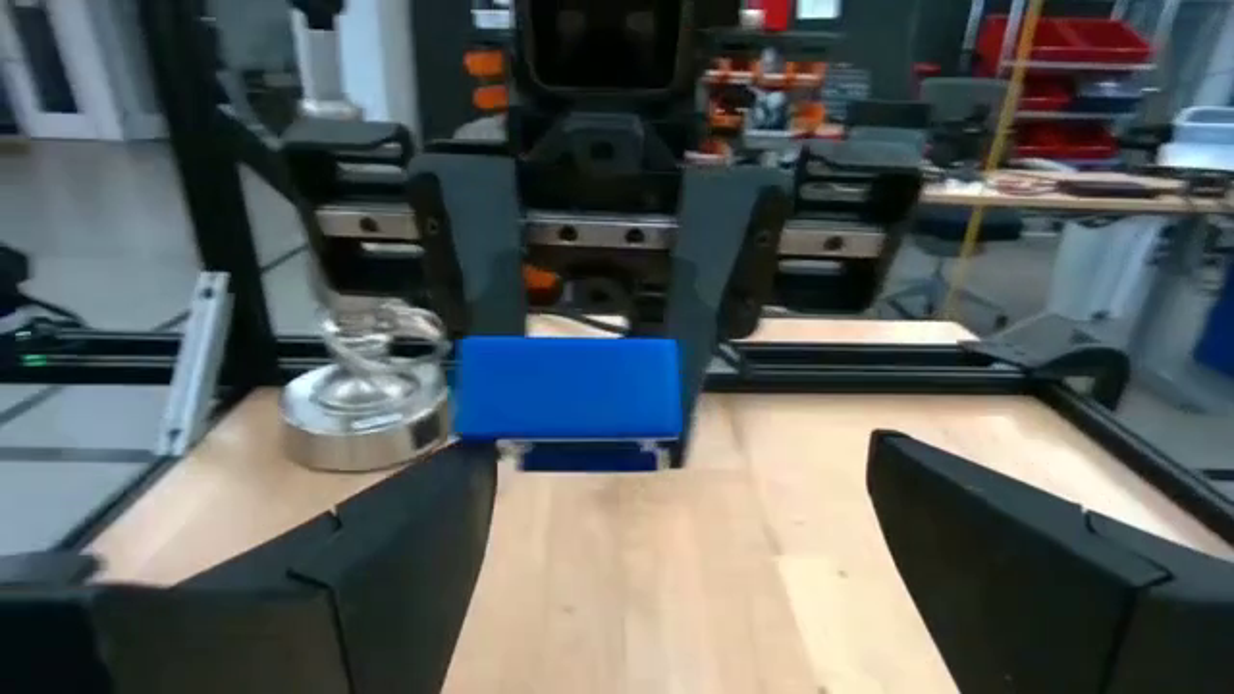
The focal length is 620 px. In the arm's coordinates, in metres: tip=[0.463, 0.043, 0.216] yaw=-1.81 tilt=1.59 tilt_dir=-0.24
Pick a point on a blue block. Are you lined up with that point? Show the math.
Blue block: pixel (546, 388)
Going straight down, the gripper lands at: (679, 454)
Error right in the picture: about -0.022 m
Error up in the picture: about -0.003 m
Picture right, in the arm's axes = (cos(yaw), sin(yaw)) = (cos(-1.81), sin(-1.81)) = (-0.237, -0.972)
Picture up, in the arm's axes = (-sin(yaw), cos(yaw)) = (0.972, -0.237)
Move = error right * picture right + error up * picture up = -0.022 * (-0.237, -0.972) + (-0.003) * (0.972, -0.237) = (0.002, 0.022) m
Target = tip + move = (0.463, 0.043) + (0.002, 0.022) = (0.465, 0.065) m
Length of the move = sqrt(0.002^2 + 0.022^2) = 0.022 m
Lined up (within 0.02 m)? 0.022 >= 0.02, so no
